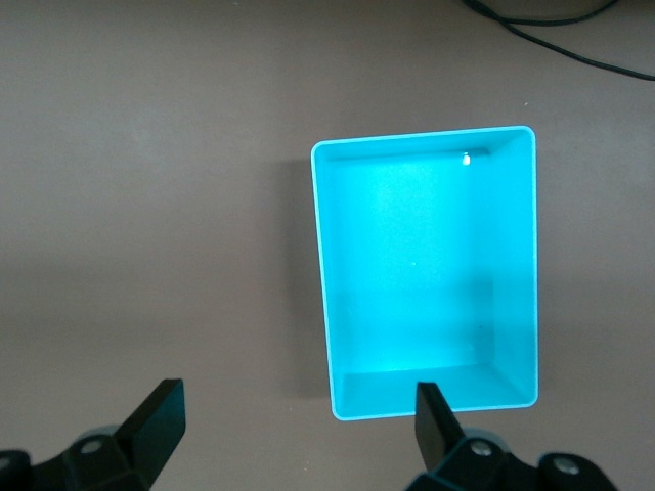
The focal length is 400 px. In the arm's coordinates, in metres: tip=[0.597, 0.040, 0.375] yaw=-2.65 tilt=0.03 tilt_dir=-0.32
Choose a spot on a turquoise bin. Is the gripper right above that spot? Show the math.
Turquoise bin: at (426, 215)
Spot straight below the gripper: (322, 279)
Gap right in the image ≈ 0.136 m
Gap up in the image ≈ 0.065 m
Image right, in the arm's axes = (cos(yaw), sin(yaw)) = (cos(-2.65), sin(-2.65)) = (-0.882, -0.472)
Image up, in the arm's axes = (-sin(yaw), cos(yaw)) = (0.472, -0.882)
Move = gap right × image right + gap up × image up = 0.136 × (-0.882, -0.472) + 0.065 × (0.472, -0.882) = (-0.089, -0.122) m
New position = tip + move = (0.597, 0.040) + (-0.089, -0.122) = (0.508, -0.082) m
Length of the move = √((-0.089)² + (-0.122)²) = 0.151 m
Lined up (within 0.02 m)? 0.151 ≥ 0.02, so no
